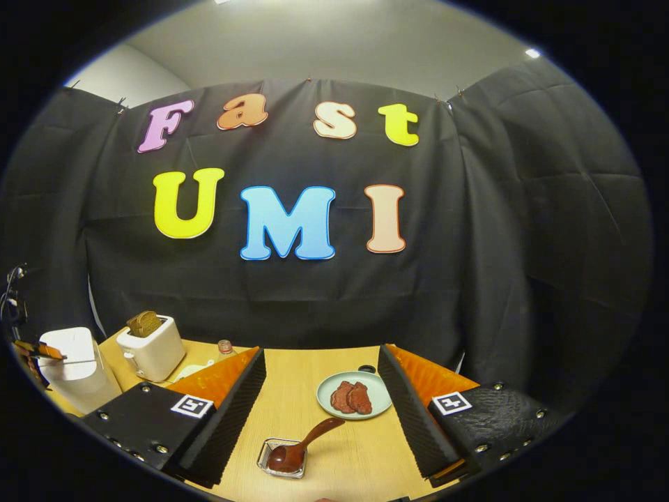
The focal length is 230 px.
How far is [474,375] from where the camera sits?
2.082 ft

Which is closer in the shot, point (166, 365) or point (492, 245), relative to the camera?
point (166, 365)

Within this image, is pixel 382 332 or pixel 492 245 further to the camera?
pixel 382 332

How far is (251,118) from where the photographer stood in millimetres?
773

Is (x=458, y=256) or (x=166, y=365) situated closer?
(x=166, y=365)

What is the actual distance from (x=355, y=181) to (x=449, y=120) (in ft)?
2.214

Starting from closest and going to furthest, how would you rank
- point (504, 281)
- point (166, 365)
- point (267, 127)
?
point (166, 365)
point (504, 281)
point (267, 127)

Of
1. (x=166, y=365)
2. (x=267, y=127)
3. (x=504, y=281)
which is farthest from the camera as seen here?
(x=267, y=127)

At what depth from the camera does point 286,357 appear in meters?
0.651

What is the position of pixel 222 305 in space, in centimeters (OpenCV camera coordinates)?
(-43.2, 23.8, 77.6)

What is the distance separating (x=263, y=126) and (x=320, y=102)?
11.56 inches

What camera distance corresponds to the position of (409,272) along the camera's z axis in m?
0.873

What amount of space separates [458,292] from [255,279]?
81.7cm

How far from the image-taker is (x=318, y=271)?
0.830m

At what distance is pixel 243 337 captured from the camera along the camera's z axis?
2.581ft

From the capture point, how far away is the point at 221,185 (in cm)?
76.5

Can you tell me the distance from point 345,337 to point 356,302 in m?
0.169

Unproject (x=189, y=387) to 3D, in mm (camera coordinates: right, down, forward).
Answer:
(-69, 75, 73)

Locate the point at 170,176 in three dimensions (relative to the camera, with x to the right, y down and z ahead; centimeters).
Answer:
(-67.3, -35.7, 70.3)

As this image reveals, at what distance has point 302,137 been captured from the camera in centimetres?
81.8

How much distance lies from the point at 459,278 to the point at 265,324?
2.662 ft

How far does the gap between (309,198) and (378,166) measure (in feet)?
1.083

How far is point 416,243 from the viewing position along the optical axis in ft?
2.866
